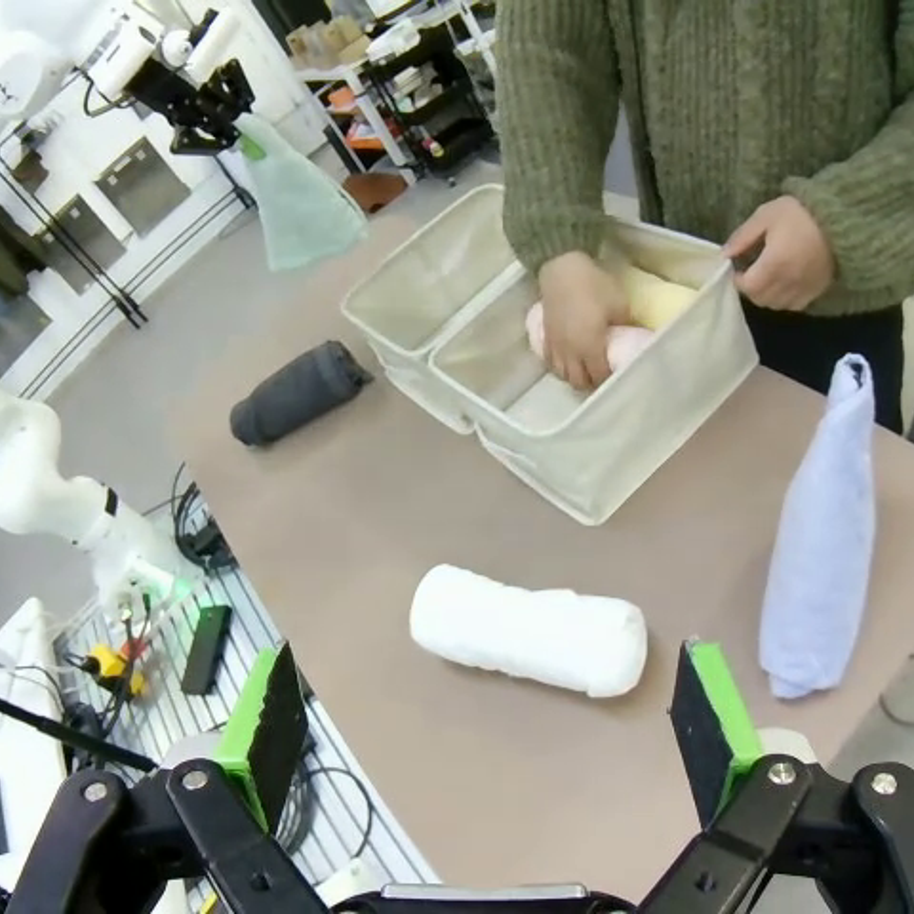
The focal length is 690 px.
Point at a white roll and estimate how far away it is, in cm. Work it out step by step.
Location: (568, 638)
Edges: (520, 677), (536, 593)
Size in pixels = √((536 - 520)² + (677 - 593)²) = 86 px
Real size ≈ 7.5 cm
Depth = focal length · real size / size in pixels = 690 · 7.5 / 86 = 60.2 cm
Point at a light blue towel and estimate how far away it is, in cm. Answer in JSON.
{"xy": [812, 614], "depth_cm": 48.2}
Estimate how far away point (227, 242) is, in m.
4.006
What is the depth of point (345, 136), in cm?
347.2
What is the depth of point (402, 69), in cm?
283.9
